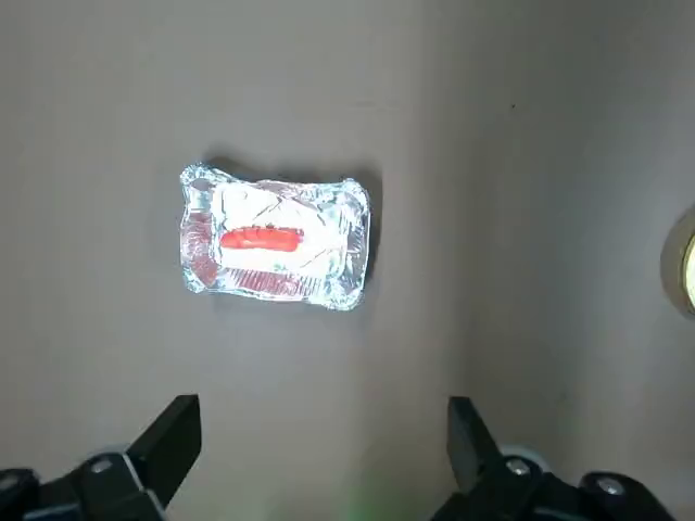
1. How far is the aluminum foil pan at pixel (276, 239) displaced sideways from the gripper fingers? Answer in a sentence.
The lateral move that lines the hand up with the aluminum foil pan at pixel (276, 239) is 3.5 in to the left.
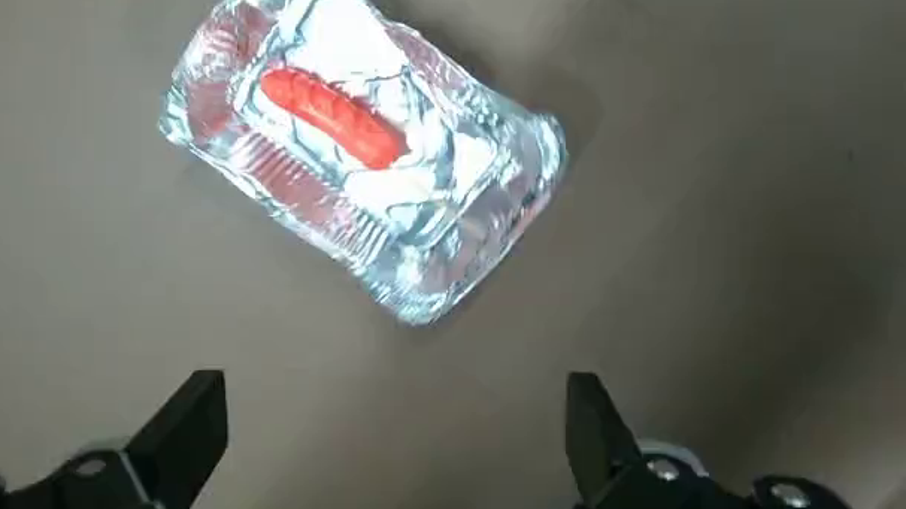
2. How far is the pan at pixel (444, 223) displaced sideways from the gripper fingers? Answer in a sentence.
The lateral move that lines the hand up with the pan at pixel (444, 223) is 0.5 in to the right.
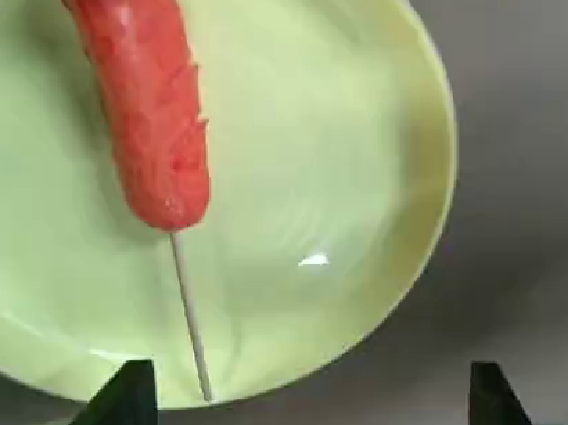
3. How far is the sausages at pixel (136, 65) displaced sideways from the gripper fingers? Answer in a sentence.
The lateral move that lines the hand up with the sausages at pixel (136, 65) is 1.8 in to the left.
